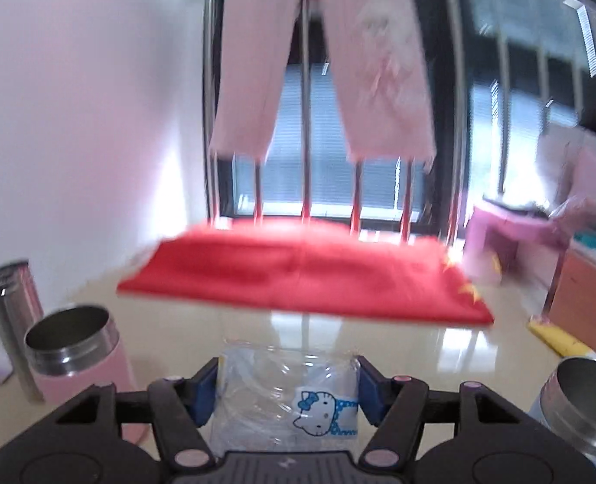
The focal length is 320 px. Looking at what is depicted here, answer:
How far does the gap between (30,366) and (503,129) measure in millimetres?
993

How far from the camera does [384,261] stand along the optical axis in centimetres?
60.6

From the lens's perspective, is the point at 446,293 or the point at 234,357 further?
the point at 446,293

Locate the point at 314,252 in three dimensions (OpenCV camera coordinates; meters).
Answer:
(0.032, 0.021, 0.620)

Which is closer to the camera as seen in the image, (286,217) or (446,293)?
(446,293)

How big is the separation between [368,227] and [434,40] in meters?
0.59

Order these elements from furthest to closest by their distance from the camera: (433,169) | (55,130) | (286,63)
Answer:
1. (433,169)
2. (286,63)
3. (55,130)

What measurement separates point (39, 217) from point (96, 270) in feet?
0.66

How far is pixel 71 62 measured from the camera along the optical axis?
458 millimetres

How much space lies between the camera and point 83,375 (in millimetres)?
169

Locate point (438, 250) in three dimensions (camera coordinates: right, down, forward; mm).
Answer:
(336, 12, 724)

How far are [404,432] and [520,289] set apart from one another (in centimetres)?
64.5

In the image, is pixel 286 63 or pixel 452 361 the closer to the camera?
pixel 452 361

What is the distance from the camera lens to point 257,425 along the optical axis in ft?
0.33

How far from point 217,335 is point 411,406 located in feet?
1.21

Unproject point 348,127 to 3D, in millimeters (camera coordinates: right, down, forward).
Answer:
(116, -268, 708)

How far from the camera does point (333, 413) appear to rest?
0.10m

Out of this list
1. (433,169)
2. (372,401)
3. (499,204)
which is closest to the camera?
(372,401)

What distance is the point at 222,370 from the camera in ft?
0.36

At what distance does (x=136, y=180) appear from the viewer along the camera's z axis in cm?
74.4

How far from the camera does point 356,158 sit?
729 mm

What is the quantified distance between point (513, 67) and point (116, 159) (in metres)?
1.06

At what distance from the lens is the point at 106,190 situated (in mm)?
636
